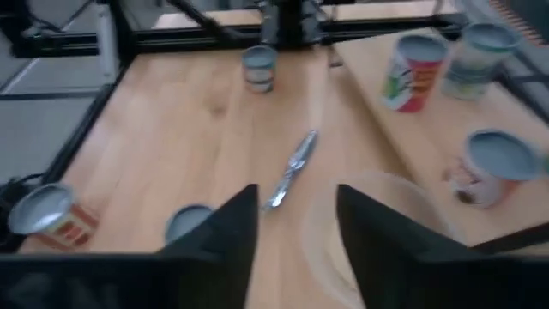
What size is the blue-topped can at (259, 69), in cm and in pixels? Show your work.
Real size: about 8.2 cm
Endpoints: (259, 45), (259, 92)
Size in the image = 92 - 45 = 47 px
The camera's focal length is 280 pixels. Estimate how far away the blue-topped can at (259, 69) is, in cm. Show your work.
Depth = focal length * real size / size in the image = 280 * 8.2 / 47 = 48.9 cm
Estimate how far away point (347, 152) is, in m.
0.412
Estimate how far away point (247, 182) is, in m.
0.390
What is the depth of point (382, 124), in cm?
38.9
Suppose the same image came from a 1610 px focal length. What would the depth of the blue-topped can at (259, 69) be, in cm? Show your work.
Depth = focal length * real size / size in the image = 1610 * 8.2 / 47 = 280.9 cm
